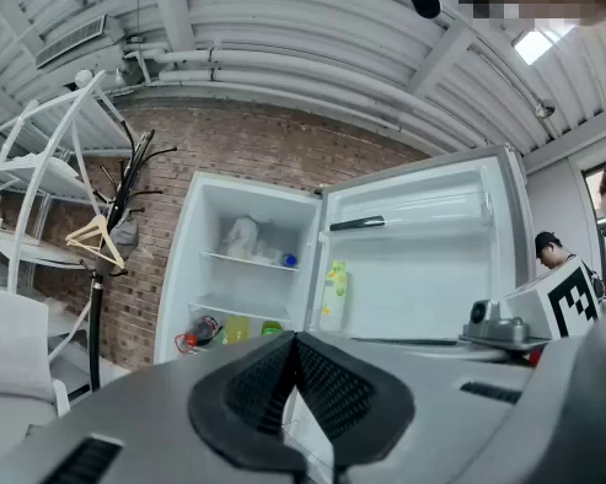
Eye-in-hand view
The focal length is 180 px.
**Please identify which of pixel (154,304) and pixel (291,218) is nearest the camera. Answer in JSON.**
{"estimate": "pixel (291,218)"}

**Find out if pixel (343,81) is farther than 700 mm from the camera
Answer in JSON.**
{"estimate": true}

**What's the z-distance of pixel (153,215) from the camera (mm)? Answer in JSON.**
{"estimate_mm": 1061}

